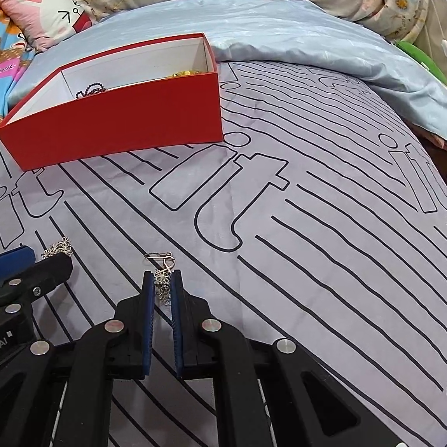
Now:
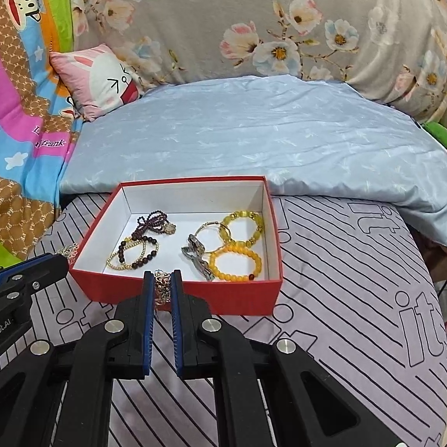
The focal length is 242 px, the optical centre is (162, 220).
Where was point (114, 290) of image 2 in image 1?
[39, 139]
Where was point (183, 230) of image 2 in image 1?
hidden
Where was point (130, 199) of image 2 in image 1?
[69, 79]
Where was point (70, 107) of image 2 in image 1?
[22, 40]
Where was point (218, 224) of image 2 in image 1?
hidden
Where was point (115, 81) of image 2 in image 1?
[66, 13]
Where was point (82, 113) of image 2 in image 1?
[35, 46]
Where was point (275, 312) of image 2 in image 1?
[227, 138]
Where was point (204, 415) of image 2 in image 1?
[142, 264]
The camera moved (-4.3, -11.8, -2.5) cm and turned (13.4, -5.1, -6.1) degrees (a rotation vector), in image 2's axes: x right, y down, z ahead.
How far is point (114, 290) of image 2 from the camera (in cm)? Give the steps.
Match in image 1: (39, 139)
Lens distortion: too large to triangulate
Depth by eye: about 25.5 cm
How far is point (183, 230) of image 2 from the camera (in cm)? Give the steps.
Match in image 1: hidden, so can't triangulate
Depth by eye: about 36.2 cm
